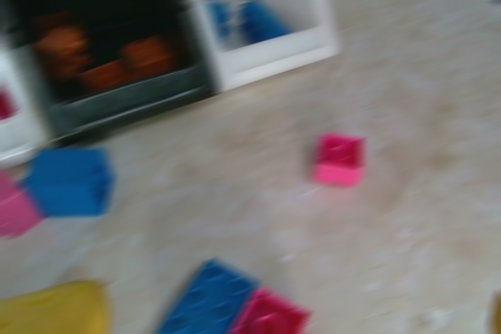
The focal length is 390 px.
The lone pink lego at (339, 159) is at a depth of 0.28 m.
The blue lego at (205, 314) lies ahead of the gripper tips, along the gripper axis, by 0.08 m.
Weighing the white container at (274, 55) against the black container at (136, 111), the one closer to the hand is the black container.
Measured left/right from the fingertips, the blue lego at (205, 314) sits 0.05 m left.
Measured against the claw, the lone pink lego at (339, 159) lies right.
